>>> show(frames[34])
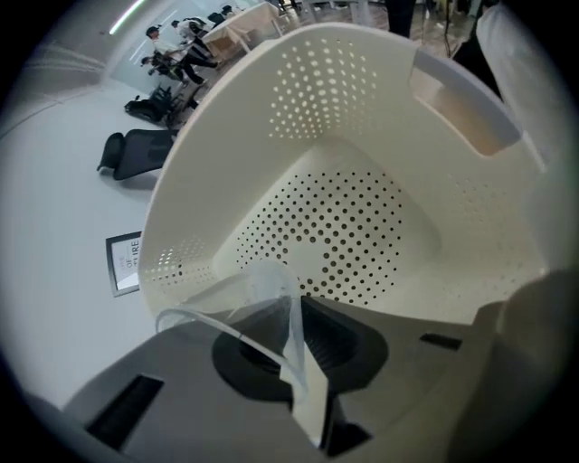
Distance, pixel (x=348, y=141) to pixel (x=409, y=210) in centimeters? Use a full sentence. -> Taking depth into account, pixel (x=348, y=141) and pixel (x=409, y=210) are 13.2 centimetres apart.
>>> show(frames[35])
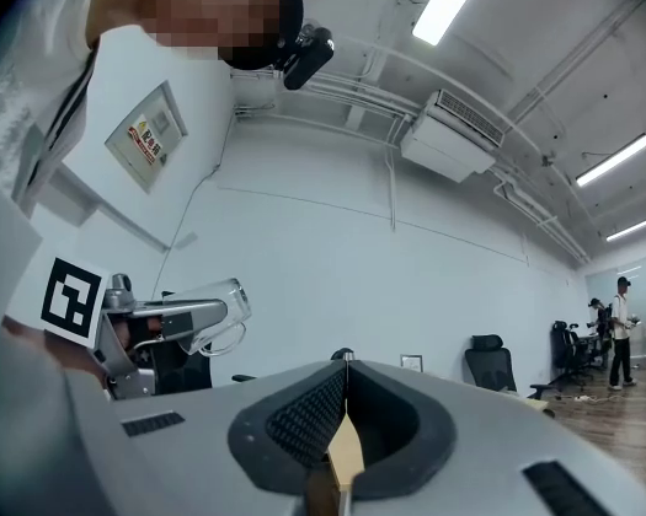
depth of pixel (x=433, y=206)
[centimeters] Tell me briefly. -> In camera coordinates, pixel (x=433, y=206) has a depth of 188.1 centimetres.
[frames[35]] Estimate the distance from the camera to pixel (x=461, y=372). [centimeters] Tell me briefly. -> From the lens, pixel (x=461, y=372) is about 134.5 centimetres away.
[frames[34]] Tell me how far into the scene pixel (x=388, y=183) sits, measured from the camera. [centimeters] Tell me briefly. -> Measured from the camera, pixel (x=388, y=183) is 16.2 centimetres away.
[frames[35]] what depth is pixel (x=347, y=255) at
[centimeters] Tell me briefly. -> Pixel (x=347, y=255) appears at a camera distance of 156.2 centimetres.
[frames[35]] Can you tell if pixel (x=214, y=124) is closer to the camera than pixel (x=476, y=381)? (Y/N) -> N.
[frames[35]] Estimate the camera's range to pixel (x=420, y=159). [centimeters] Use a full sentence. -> As far as I can tell, pixel (x=420, y=159) is 175.9 centimetres from the camera.
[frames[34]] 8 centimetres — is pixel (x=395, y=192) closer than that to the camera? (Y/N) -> N.
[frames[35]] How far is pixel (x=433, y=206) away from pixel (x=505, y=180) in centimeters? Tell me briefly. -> distance from pixel (x=433, y=206) to pixel (x=505, y=180) is roughly 100.0 centimetres
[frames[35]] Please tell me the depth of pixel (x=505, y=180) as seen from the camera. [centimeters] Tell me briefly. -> Pixel (x=505, y=180) is at a depth of 152.8 centimetres.
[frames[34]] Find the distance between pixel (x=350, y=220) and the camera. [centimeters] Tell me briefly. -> Pixel (x=350, y=220) is at a depth of 18.4 centimetres.
